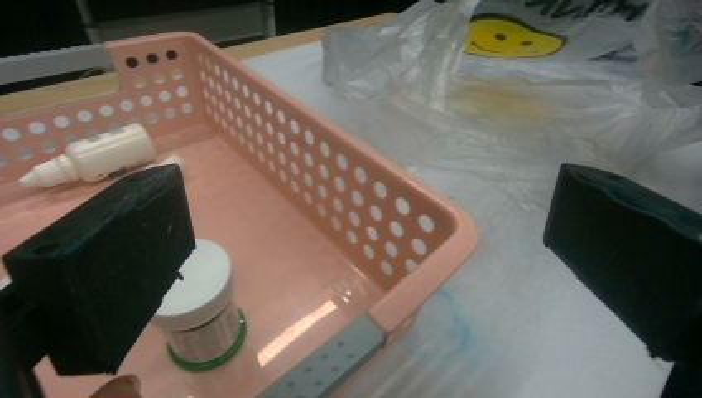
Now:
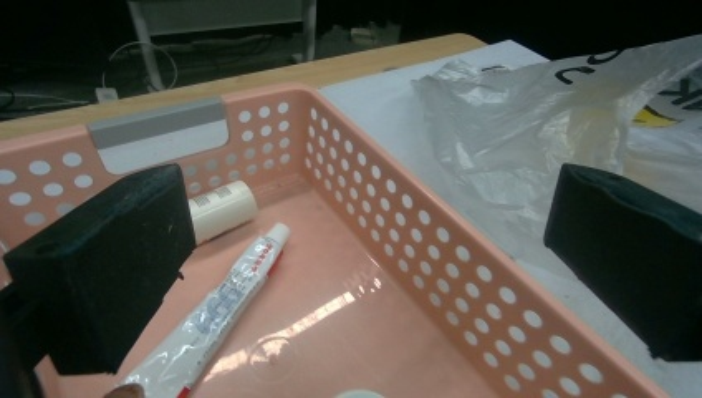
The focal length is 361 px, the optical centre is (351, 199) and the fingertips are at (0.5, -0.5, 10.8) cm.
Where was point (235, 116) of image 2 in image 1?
[122, 62]
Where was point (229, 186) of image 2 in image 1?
[124, 128]
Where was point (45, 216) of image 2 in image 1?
out of view
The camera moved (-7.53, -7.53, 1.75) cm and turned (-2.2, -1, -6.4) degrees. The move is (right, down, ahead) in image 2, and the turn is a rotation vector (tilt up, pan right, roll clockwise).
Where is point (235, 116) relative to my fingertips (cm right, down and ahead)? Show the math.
Same point in image 1: (122, 62)
Lens distortion: small
With the camera's turn undone = (122, 62) rotated by (2.2, 1, 6.4) degrees = (144, 23)
Shift in y = 23 - 116 = -93 px
Pixels from centre = 23 - 199 = -176 px
Depth = (focal length * move down - pixels from centre * move ahead) / shift = (361 * (-7.53) - (-176) * 1.75) / (-93) = (-2718.33 - (-308)) / (-93) = -2410.33 / (-93) = 25.9 cm
Right of the camera = (x - centre x) * depth / focal length = (235 - 351) * 25.9 / 361 = -8.3 cm
Down from the camera = (y - centre y) * depth / focal length = (116 - 199) * 25.9 / 361 = -6.0 cm
From the fingertips = (right, down, depth) - fingertips = (-8.3, -6.0, 25.9) - (0.5, -0.5, 10.8) = (-8.8, -5.5, 15.1) cm
Between the fingers? no
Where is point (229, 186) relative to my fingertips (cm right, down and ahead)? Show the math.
Same point in image 1: (124, 128)
Lens distortion: small
With the camera's turn undone = (124, 128) rotated by (2.2, 1, 6.4) degrees = (141, 90)
Shift in y = 90 - 186 = -96 px
Pixels from centre = 90 - 199 = -109 px
Depth = (focal length * move down - pixels from centre * move ahead) / shift = (361 * (-7.53) - (-109) * 1.75) / (-96) = (-2718.33 - (-190.75)) / (-96) = -2527.58 / (-96) = 26.3 cm
Right of the camera = (x - centre x) * depth / focal length = (229 - 351) * 26.3 / 361 = -8.9 cm
Down from the camera = (y - centre y) * depth / focal length = (186 - 199) * 26.3 / 361 = -0.9 cm
From the fingertips = (right, down, depth) - fingertips = (-8.9, -0.9, 26.3) - (0.5, -0.5, 10.8) = (-9.4, -0.4, 15.5) cm
Between the fingers? no
